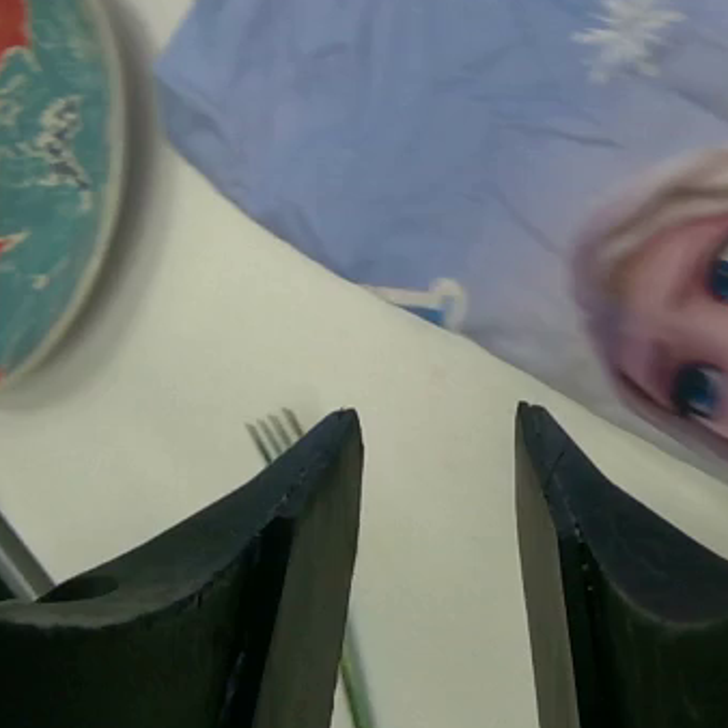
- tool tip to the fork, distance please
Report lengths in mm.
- approx. 181 mm
